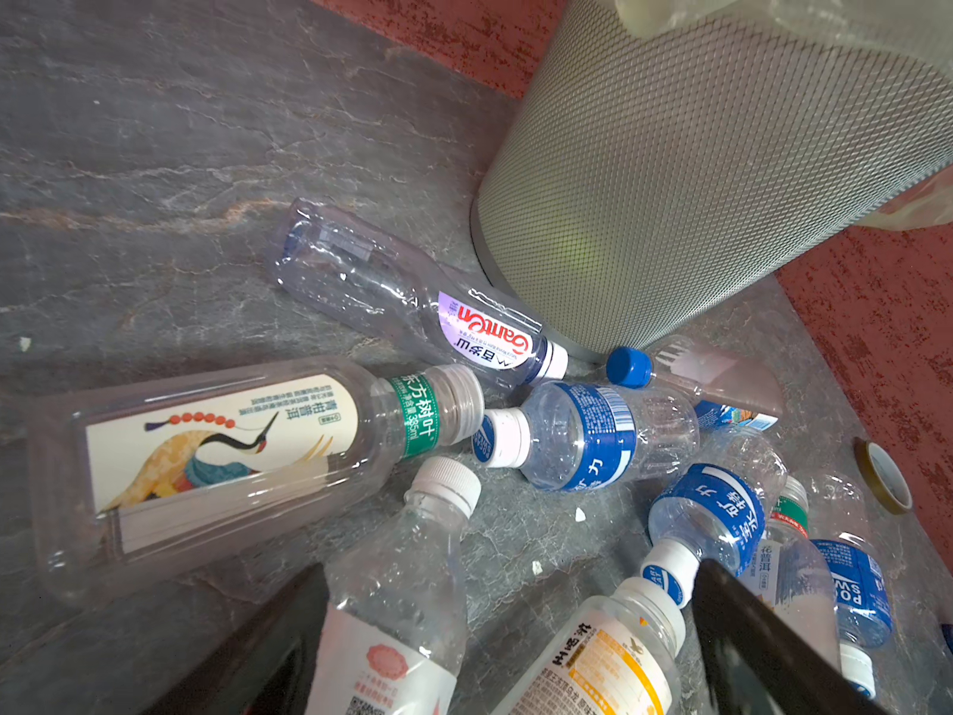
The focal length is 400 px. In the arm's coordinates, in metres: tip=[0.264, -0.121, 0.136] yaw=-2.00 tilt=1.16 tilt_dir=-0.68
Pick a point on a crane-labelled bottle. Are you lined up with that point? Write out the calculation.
Crane-labelled bottle: at (220, 445)
Going straight down, the gripper lands at: (412, 614)
Error right in the picture ≈ -0.073 m
Error up in the picture ≈ 0.044 m
Picture right, in the arm's axes = (cos(yaw), sin(yaw)) = (cos(-2.00), sin(-2.00)) = (-0.416, -0.909)
Picture up, in the arm's axes = (-sin(yaw), cos(yaw)) = (0.909, -0.416)
Move = error right × picture right + error up × picture up = -0.073 × (-0.416, -0.909) + 0.044 × (0.909, -0.416) = (0.070, 0.048) m
Goal = tip + move = (0.264, -0.121) + (0.070, 0.048) = (0.334, -0.073) m
Distance to move = √(0.070² + 0.048²) = 0.085 m
Lined up (within 0.02 m)? 0.085 ≥ 0.02, so no
